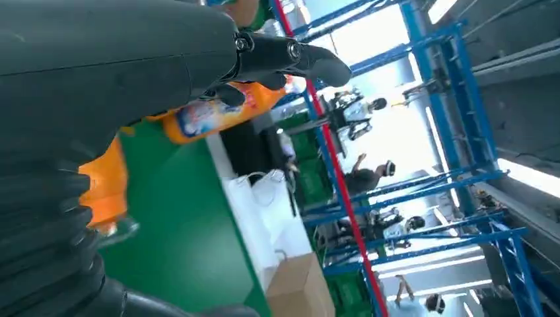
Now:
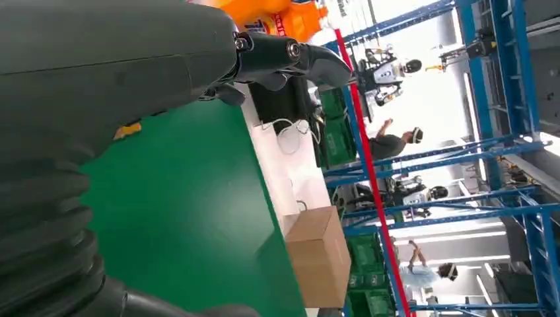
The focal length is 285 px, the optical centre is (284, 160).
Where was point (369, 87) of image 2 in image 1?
[340, 124]
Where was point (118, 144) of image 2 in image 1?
hidden
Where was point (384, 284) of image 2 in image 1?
out of view
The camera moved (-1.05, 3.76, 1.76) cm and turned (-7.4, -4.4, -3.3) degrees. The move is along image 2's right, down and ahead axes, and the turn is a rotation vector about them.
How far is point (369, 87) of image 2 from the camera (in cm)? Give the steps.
Match in image 1: (340, 124)
Lens distortion: small
Corrected for the turn = (340, 124) rotated by (7.4, 4.4, 3.3) degrees = (368, 89)
Parallax in y = 89 − 87 = 2 px, too small to triangulate
Depth by eye ≈ 386.0 cm
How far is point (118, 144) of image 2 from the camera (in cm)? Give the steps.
Match in image 1: hidden, so can't triangulate
Depth by eye ≈ 37.1 cm
